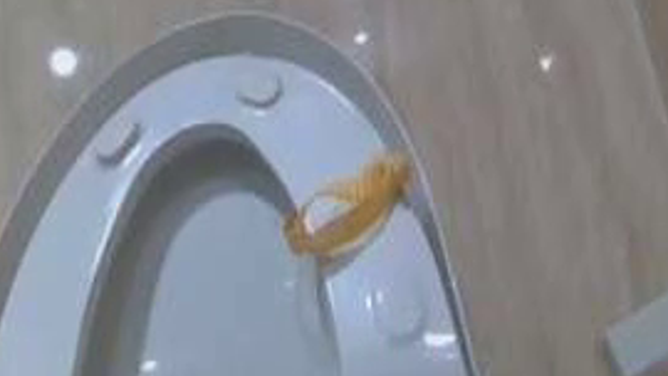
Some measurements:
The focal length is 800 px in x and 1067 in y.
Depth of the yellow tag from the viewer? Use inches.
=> That's 22.8 in.
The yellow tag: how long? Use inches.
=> Somewhere around 3.7 in.
